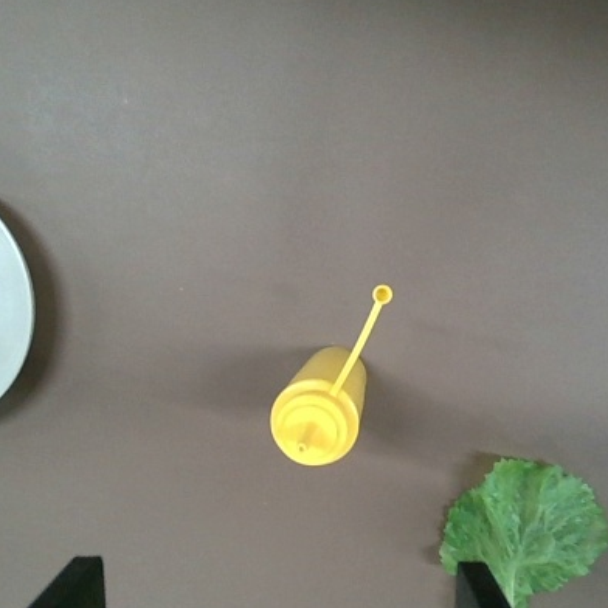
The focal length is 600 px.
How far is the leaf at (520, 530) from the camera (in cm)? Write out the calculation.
Real span ≈ 10.2 cm
Edge pixels: (469, 491), (579, 575)
Apparent span = √((579 − 469)² + (575 − 491)²) = 138 px
Distance from the camera = focal length × real span / apparent span = 600 × 10.2 / 138 = 44.3 cm
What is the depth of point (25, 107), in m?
0.447
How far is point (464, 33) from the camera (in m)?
0.412
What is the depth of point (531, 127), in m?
0.417
